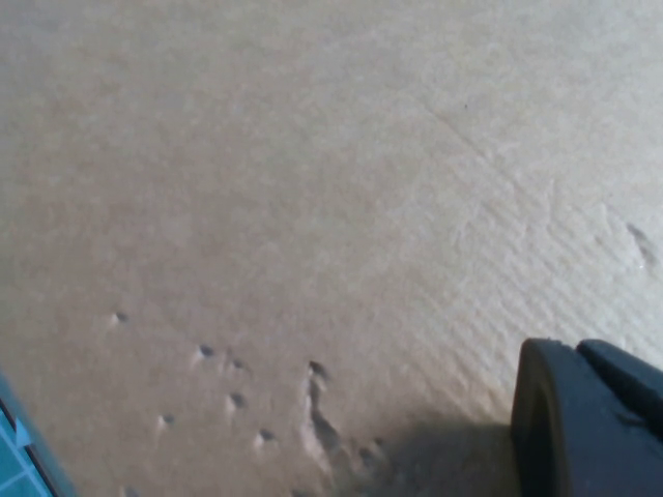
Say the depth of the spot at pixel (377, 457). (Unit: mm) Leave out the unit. 117
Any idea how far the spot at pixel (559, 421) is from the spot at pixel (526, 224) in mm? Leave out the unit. 73
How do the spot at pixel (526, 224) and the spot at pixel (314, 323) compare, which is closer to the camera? spot at pixel (314, 323)
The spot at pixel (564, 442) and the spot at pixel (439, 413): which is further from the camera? spot at pixel (439, 413)
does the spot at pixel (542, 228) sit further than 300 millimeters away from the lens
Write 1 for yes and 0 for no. 0
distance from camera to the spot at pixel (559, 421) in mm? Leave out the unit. 87
